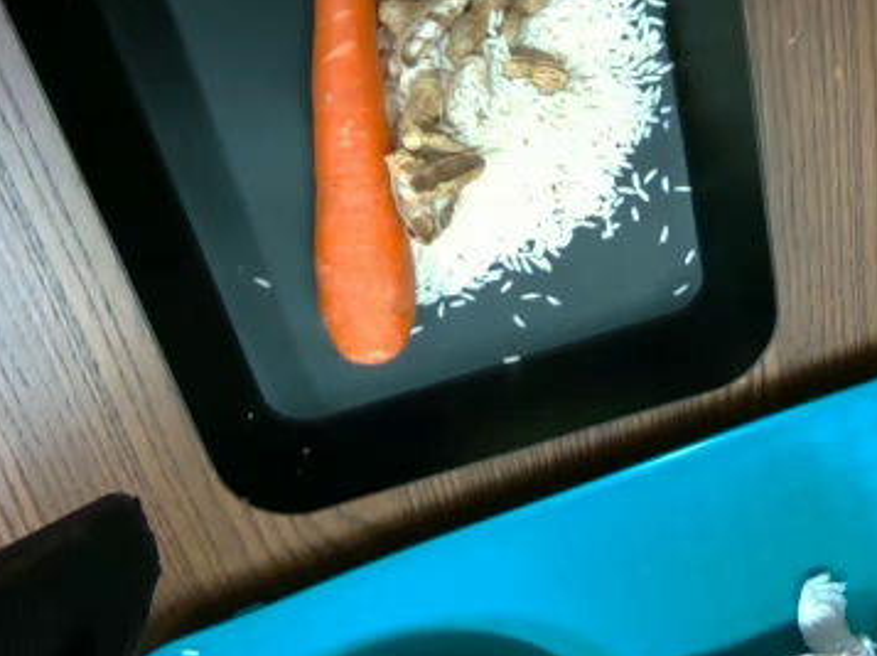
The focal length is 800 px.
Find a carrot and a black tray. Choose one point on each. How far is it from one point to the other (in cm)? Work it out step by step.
Carrot: at (362, 239), depth ≈ 24.3 cm
Black tray: at (158, 25), depth ≈ 23.6 cm
Offset in the image plane ≈ 8.7 cm
Depth offset = 24.3 - 23.6 = 0.7 cm
Distance = √(offset in the image plane² + depth offset²) = √(8.7² + 0.7²) = 8.7 cm
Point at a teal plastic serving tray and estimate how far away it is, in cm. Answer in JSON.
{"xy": [622, 588], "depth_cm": 34.5}
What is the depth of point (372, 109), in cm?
23.5
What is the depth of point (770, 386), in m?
0.33
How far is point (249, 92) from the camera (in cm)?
24.7
